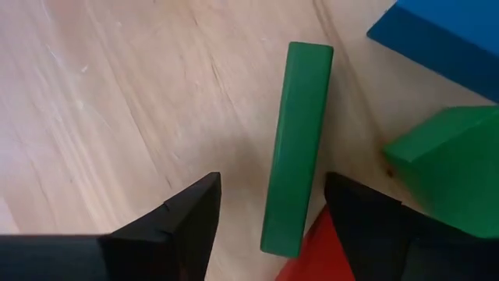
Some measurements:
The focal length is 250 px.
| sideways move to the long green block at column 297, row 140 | 0.005m right |
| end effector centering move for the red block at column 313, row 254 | 0.016m right; 0.024m down |
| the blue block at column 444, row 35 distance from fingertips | 0.076m |
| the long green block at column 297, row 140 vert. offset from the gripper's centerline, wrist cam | 0.027m up |
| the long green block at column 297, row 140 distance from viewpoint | 0.084m |
